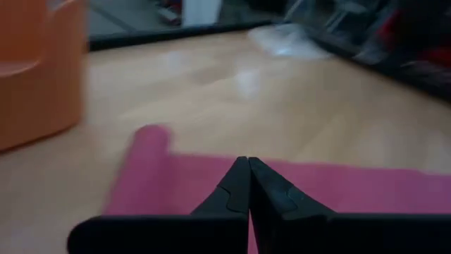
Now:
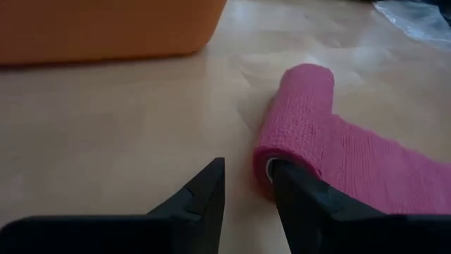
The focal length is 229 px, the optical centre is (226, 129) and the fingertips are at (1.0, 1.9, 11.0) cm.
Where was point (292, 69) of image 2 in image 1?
[139, 130]
